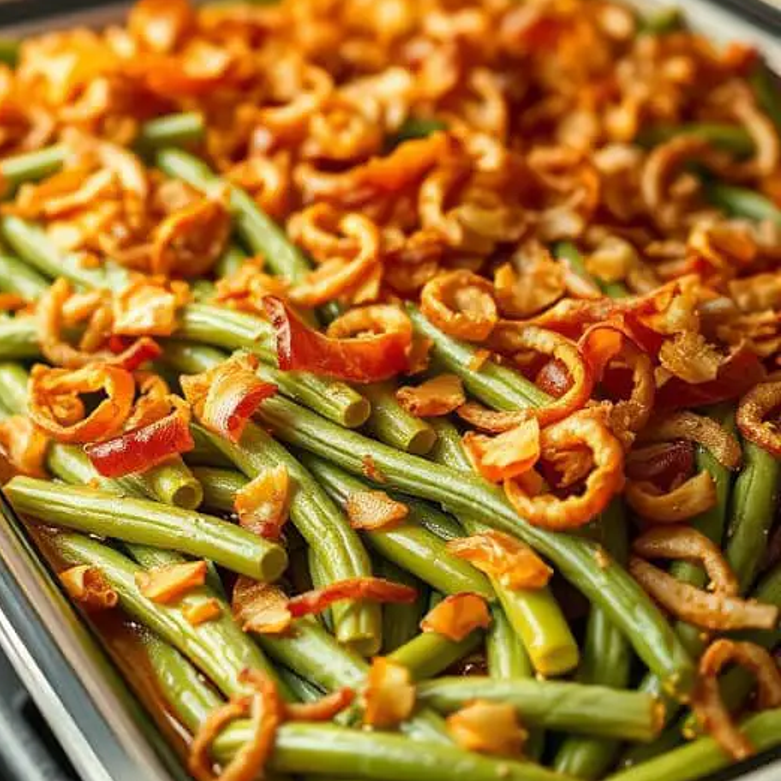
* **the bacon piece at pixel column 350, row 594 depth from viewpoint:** 51.5 cm
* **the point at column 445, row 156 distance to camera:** 63.8 cm
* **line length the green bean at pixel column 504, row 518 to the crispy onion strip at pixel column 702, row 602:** 4.4 cm
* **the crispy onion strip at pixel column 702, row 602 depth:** 51.1 cm
